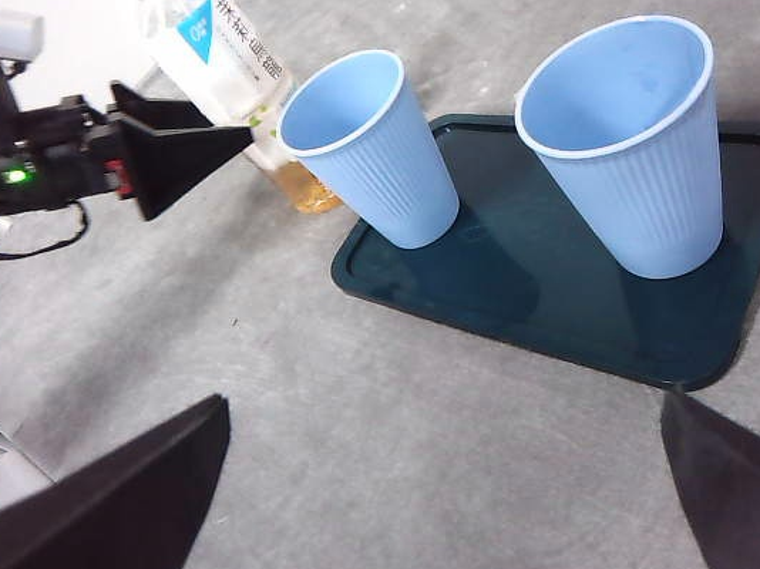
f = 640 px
Operator: How far must the arm move sideways so the gripper is aligned with the dark tray at (521, 275), in cm? Number only. Count right as positive.
Robot: 4.4
Operator: How far must the arm move sideways so the gripper is aligned with the bottle at (201, 39), in cm? Number only. Count right as positive.
Robot: -15.1
Operator: how far ahead along the gripper direction is the dark tray at (521, 275)
(in cm) Number only.
Robot: 23.9
Operator: Along the line the hand is pointing, how far ahead of the fingertips does the bottle at (201, 39) lie, in cm? Number only.
Robot: 31.7
Operator: What vertical offset, in the gripper frame, lies between the bottle at (201, 39) and the gripper's approach axis, in cm? Number only. Use signs: + is down.
Robot: -5.4
